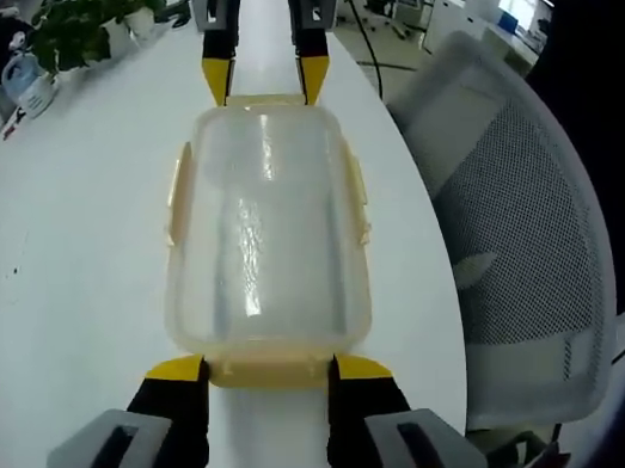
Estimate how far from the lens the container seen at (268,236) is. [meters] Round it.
0.15 meters
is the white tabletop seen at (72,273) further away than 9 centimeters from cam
yes
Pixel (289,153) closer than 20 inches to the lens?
yes
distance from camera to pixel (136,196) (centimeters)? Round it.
24 centimeters
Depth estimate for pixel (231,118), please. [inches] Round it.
7 inches
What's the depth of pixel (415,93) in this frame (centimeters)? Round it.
29 centimeters
